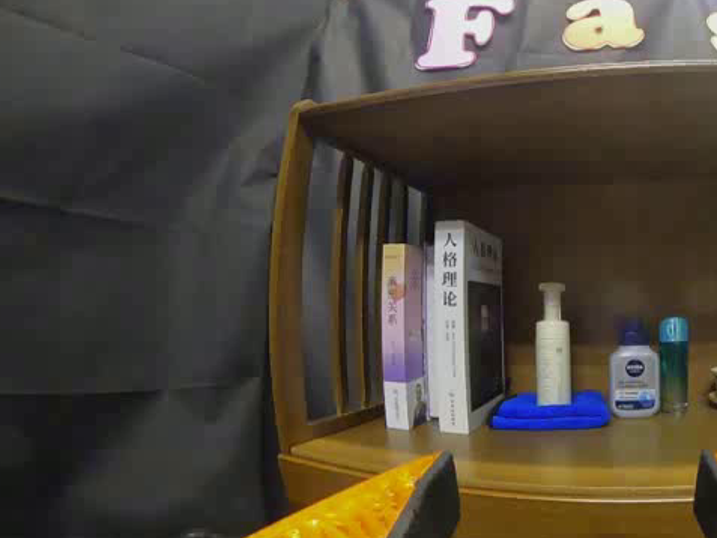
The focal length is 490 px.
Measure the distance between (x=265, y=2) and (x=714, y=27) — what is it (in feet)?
5.038

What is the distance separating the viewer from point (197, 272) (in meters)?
1.035

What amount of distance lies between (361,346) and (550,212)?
1.176 ft

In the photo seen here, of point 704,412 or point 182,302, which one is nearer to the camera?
point 704,412

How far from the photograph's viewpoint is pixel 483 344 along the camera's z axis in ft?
1.879

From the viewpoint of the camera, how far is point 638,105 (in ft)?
1.313

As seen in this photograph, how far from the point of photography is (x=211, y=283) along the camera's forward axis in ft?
3.428

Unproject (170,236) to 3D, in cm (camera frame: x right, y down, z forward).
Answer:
(-42.0, -7.3, 101.3)

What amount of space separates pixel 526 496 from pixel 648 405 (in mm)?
264

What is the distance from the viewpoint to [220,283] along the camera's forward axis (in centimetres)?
105.7

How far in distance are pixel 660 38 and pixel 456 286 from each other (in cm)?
147.6

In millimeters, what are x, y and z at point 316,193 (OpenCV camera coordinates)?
(-111, -205, 1204)

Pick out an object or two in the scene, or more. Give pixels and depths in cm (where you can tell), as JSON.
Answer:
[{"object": "cloth-walled booth", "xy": [96, 200]}, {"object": "wooden cabinet", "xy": [592, 486], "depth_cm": 31.4}]

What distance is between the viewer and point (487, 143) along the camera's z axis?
21.78 inches

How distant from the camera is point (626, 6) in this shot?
1.367 metres

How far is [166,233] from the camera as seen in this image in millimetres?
1008

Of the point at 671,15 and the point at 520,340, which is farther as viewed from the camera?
the point at 671,15

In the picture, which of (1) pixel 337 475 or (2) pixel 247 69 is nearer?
(1) pixel 337 475
